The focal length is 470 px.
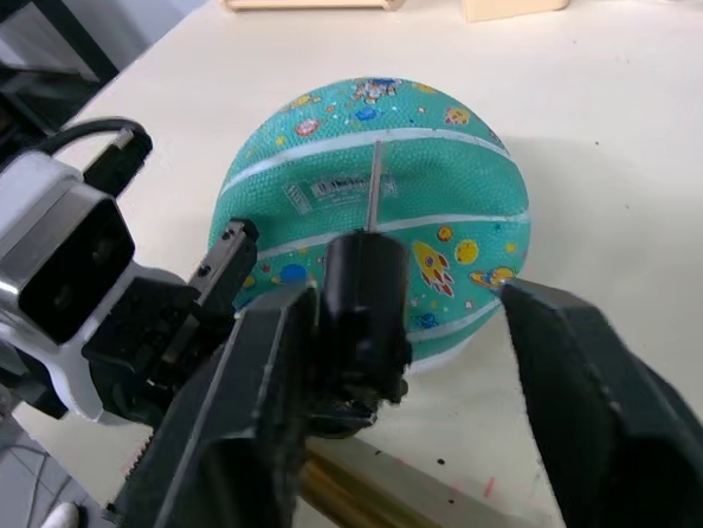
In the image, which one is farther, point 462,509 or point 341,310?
point 462,509

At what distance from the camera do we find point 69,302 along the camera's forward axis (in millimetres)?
145

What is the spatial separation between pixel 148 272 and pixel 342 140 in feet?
0.334

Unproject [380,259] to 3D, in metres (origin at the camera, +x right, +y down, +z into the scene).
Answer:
(0.006, -0.001, 0.095)

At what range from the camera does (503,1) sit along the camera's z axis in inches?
18.05

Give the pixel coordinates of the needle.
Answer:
(376, 186)

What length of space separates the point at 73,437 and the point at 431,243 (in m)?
0.315

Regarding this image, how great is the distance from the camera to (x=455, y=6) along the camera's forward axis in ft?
1.668

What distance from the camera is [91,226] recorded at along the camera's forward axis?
5.48 inches

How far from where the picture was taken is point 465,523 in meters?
0.236

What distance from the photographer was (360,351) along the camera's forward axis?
3.39 inches

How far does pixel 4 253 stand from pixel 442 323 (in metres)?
0.182

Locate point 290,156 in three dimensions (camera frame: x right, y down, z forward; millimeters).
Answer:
(-29, -51, 221)

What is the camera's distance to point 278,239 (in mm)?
245

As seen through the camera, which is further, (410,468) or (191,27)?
(191,27)

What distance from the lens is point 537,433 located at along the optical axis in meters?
0.085

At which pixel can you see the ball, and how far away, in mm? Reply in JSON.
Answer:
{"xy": [424, 180], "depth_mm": 214}

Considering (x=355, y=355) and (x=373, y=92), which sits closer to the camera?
(x=355, y=355)

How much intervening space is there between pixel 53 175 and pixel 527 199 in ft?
0.626
